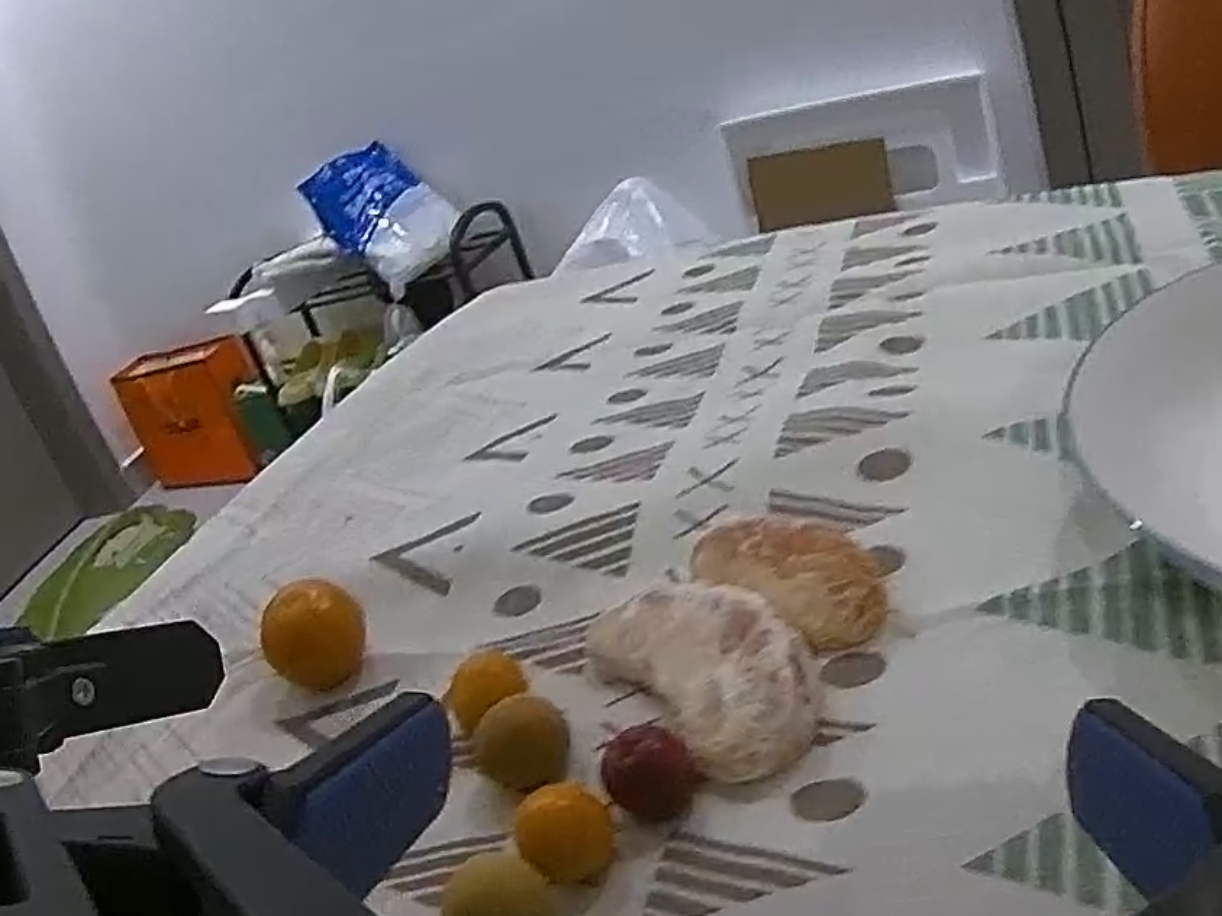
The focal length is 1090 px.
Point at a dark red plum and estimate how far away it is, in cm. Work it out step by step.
Position in the image: (650, 771)
Edge pixels: (612, 737), (686, 810)
Size in pixels = sqrt((686 - 612)**2 + (810 - 737)**2) = 104 px
Real size ~ 2.7 cm
Depth = focal length * real size / size in pixels = 1090 * 2.7 / 104 = 28.3 cm
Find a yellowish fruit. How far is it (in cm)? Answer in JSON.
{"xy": [502, 909], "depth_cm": 23.2}
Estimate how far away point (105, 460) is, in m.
2.537
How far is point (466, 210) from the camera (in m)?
1.932
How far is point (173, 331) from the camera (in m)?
2.478
